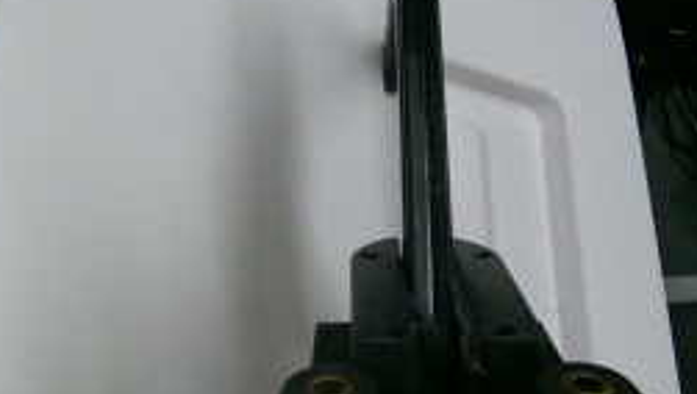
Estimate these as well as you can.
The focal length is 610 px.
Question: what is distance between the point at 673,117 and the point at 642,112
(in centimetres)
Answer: 13.6

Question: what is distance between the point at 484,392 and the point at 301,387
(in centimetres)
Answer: 2.4

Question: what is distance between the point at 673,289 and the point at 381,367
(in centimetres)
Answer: 161.5

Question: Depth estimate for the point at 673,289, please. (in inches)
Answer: 57.5

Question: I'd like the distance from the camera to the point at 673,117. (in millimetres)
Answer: 1759

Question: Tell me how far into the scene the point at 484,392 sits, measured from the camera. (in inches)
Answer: 2.9

